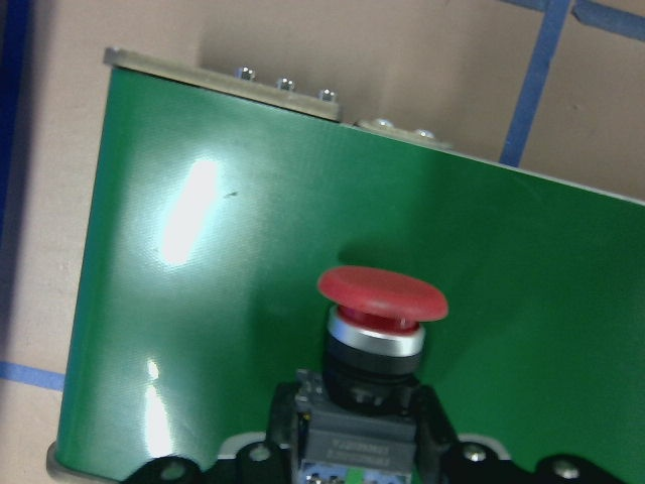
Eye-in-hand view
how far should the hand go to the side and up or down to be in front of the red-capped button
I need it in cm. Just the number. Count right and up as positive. [+0.9, +4.4]
